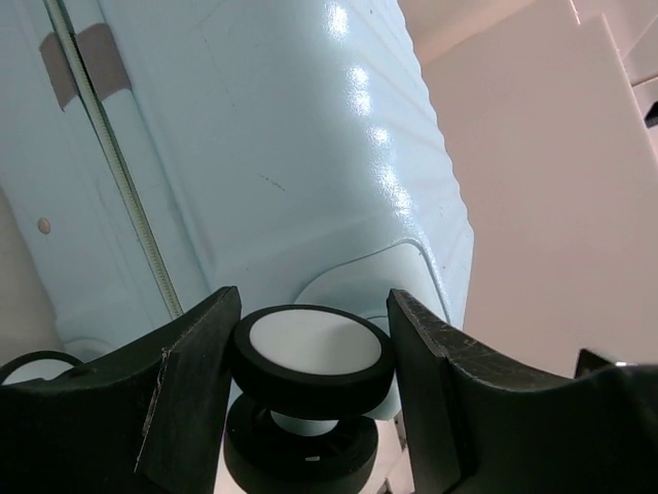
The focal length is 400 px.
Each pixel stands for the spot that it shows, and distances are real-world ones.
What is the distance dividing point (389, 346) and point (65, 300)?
0.230m

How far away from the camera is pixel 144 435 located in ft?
0.228

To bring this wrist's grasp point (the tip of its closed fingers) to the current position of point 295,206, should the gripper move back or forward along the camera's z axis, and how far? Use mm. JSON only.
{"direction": "forward", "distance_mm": 39}

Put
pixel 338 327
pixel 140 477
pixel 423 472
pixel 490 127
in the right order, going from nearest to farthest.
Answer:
1. pixel 140 477
2. pixel 423 472
3. pixel 338 327
4. pixel 490 127

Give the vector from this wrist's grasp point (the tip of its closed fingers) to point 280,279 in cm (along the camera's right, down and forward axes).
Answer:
(-1.8, -0.4, 3.6)

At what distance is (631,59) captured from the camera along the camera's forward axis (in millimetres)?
1203

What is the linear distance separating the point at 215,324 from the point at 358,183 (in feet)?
0.326

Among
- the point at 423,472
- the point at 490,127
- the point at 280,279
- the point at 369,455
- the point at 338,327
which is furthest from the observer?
the point at 490,127

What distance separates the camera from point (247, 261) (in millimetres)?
193

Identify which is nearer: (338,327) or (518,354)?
(338,327)

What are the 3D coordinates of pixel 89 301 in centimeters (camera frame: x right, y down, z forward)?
(-15.1, 3.0, 24.8)

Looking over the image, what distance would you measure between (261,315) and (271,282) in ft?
0.139

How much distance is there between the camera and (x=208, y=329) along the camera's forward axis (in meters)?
0.106

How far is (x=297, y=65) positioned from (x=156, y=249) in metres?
0.123

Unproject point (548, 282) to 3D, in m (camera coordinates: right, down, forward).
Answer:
(0.403, 0.055, 0.743)

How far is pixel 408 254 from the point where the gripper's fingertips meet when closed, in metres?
0.052

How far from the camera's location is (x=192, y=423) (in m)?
0.093

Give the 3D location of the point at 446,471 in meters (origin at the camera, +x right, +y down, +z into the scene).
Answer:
(0.022, 0.042, 0.077)

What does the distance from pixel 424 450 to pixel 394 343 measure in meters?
0.042

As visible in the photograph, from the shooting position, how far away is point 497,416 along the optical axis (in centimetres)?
5.2

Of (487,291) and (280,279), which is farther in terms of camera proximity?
(487,291)

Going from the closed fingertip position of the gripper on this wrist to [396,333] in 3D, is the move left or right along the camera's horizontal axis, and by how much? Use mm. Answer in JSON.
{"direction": "right", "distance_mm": 26}

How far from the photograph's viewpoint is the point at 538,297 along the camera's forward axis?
0.753 m

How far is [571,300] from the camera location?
0.722 m

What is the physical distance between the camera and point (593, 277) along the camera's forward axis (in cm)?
70.0

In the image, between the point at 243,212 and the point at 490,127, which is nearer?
the point at 243,212

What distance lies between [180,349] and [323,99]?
14.7cm
